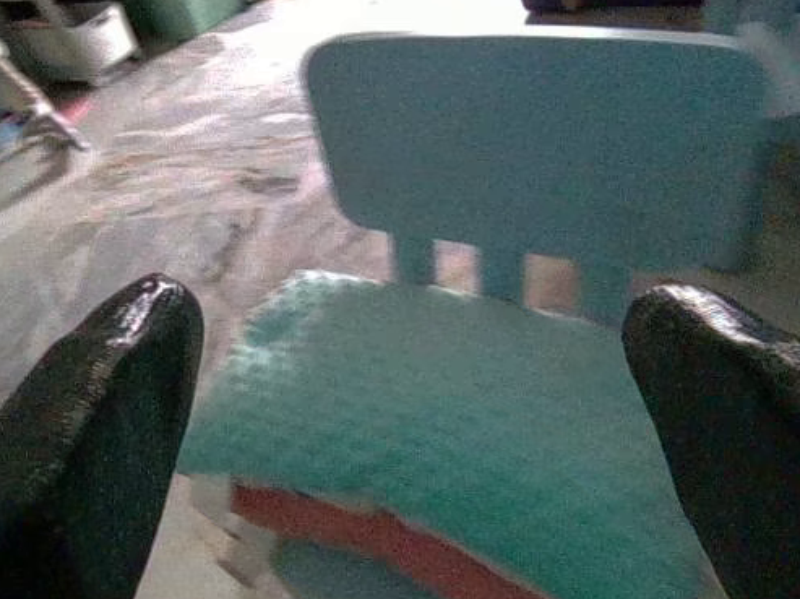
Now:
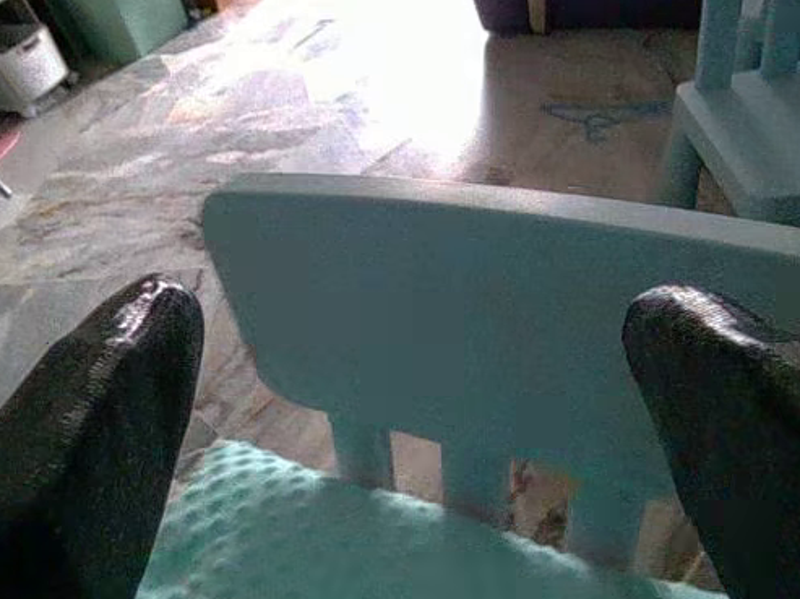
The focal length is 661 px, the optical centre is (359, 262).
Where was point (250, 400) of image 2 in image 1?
hidden
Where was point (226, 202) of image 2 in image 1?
[325, 51]
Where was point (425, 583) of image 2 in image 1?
[463, 326]
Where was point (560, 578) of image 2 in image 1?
[562, 324]
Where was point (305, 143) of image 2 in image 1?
hidden
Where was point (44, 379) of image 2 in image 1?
on the gripper
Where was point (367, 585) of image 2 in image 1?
[420, 328]
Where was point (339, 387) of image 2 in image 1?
[400, 202]
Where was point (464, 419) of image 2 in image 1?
[495, 217]
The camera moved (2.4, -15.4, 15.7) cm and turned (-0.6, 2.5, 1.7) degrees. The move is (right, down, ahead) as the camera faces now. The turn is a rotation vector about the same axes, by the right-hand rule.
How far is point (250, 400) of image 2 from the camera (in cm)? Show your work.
Match in image 1: hidden, so can't triangulate
Depth by eye ≈ 114.6 cm
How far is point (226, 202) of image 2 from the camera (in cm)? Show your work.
Match in image 1: (325, 51)
Lens distortion: small
Corrected for the turn = (325, 51) rotated by (0.6, -2.5, -1.7) degrees = (289, 44)
Shift in y = 44 - 202 = -158 px
Pixels from centre = 44 - 262 = -218 px
Depth = (focal length × move down - pixels from centre × move ahead) / shift = (661 × (-15.4) - (-218) × 15.7) / (-158) = (-10179.4 - (-3422.6)) / (-158) = -6756.8 / (-158) = 42.8 cm
